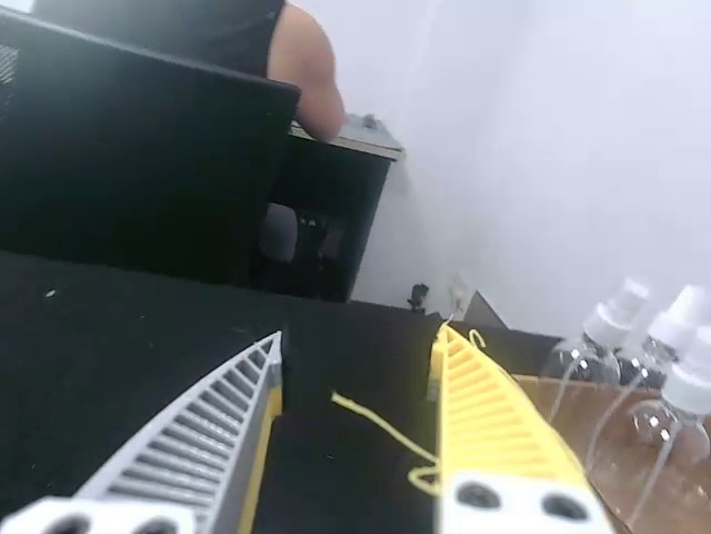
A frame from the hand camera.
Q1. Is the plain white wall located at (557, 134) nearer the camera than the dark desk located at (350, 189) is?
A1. yes

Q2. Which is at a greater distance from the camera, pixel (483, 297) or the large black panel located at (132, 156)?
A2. pixel (483, 297)

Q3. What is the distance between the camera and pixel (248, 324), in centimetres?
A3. 43.4 centimetres

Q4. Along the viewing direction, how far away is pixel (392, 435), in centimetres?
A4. 34.9 centimetres

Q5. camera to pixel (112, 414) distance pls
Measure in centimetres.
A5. 30.6 centimetres

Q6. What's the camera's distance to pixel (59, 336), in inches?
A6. 14.2 inches

